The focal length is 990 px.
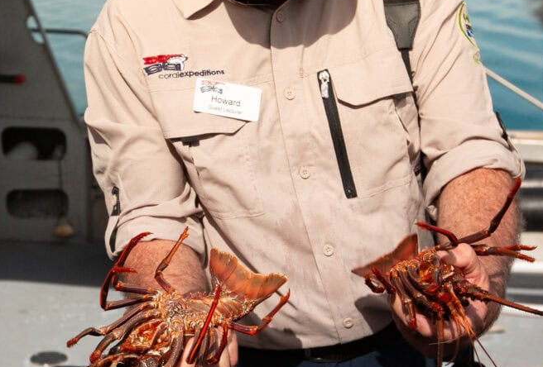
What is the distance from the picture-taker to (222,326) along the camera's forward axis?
230cm

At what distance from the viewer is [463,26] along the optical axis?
2.60 meters

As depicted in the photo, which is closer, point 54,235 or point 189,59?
point 189,59

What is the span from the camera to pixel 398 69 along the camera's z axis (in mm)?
2488

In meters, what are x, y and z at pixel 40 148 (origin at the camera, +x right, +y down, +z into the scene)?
(-1.37, -0.21, 5.84)

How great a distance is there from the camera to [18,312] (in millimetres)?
5210

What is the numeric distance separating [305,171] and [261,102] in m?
0.21

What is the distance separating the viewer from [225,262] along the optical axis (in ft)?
8.03

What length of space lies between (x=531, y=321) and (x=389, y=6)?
3182 mm

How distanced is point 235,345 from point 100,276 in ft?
11.1

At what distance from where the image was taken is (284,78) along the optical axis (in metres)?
2.50

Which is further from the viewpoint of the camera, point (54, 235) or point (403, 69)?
point (54, 235)

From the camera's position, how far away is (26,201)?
594cm

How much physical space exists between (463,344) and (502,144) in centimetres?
52

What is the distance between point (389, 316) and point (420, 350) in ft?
0.38

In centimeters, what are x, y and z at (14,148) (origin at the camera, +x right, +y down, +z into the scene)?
(-153, -21, 584)

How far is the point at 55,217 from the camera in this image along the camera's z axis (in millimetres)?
5913

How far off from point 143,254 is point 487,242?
85 centimetres

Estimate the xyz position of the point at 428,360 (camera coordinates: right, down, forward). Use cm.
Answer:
(44, 50, 282)

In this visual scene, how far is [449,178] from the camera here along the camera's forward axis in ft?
8.05

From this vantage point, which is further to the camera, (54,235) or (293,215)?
(54,235)
